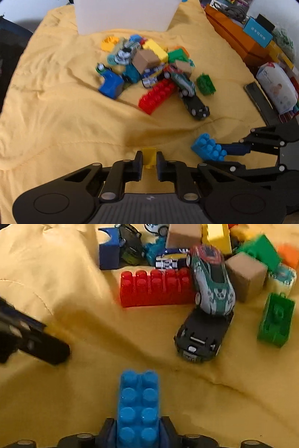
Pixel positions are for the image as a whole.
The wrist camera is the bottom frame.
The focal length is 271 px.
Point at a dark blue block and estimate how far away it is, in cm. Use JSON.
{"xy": [109, 248], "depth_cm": 23.2}
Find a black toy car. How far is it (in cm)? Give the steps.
Position in the image: (200, 336)
Opposite edges: (182, 324), (221, 341)
Span in pixels = √((221 - 182)² + (341 - 324)²) = 43 px
Real span ≈ 3.0 cm
Distance = focal length × real span / span in pixels = 271 × 3.0 / 43 = 18.9 cm
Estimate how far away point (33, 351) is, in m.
0.154
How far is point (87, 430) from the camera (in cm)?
16.4
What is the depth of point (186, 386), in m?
0.174
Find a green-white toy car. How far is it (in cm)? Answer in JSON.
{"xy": [213, 280], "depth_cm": 18.7}
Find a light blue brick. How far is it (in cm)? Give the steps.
Position in the image: (137, 409)
Opposite edges: (117, 411), (159, 412)
Span in pixels = √((159 - 117)² + (412 - 411)²) = 42 px
Real span ≈ 2.1 cm
Distance = focal length × real span / span in pixels = 271 × 2.1 / 42 = 13.6 cm
